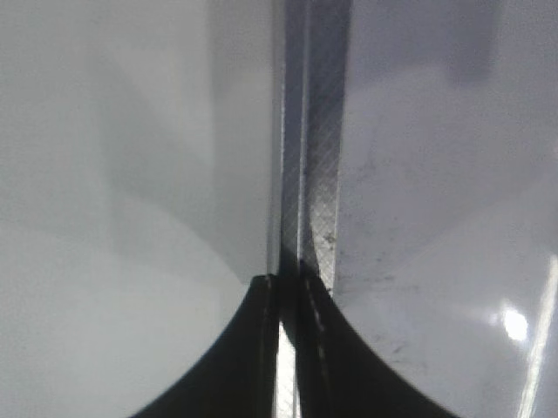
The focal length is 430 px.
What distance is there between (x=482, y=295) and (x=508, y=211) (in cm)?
2.9

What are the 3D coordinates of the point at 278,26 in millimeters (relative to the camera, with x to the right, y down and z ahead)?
(0, -44, 113)

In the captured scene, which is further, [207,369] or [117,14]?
[117,14]

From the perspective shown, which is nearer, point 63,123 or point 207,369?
point 207,369

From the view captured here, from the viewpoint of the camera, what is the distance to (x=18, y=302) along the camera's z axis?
0.410 feet

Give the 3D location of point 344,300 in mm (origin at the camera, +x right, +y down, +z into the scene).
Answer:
(21, 34, 136)

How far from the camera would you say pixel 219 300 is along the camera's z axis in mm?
134

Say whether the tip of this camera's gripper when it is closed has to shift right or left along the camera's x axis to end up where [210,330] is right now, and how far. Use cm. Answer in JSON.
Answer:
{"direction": "left", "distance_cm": 2.4}

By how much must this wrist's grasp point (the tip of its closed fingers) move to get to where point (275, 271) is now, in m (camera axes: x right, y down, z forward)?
(-0.004, -0.012, 0.012)

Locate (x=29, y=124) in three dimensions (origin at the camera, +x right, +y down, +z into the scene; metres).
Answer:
(-0.064, -0.018, 0.110)

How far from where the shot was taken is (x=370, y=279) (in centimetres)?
13.5

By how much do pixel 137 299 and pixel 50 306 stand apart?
25 millimetres

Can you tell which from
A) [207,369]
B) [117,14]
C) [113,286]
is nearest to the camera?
[207,369]

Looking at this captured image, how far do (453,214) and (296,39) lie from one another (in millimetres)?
71

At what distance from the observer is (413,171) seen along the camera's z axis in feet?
0.418

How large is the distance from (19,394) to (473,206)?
0.153 meters

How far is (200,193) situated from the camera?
0.122m

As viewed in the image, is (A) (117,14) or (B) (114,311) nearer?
(A) (117,14)

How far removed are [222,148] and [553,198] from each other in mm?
102

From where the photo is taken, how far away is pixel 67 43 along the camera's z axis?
10.5cm

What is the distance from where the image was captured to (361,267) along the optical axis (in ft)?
0.440

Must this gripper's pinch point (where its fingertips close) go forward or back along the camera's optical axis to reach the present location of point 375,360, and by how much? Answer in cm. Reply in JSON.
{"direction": "back", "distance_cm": 4.3}

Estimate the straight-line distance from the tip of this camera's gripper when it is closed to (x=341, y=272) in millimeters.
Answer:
25

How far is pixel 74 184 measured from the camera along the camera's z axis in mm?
116

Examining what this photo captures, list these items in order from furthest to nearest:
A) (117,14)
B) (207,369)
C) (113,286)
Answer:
(113,286) → (117,14) → (207,369)

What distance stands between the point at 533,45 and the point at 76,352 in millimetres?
161

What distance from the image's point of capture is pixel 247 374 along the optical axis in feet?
0.236
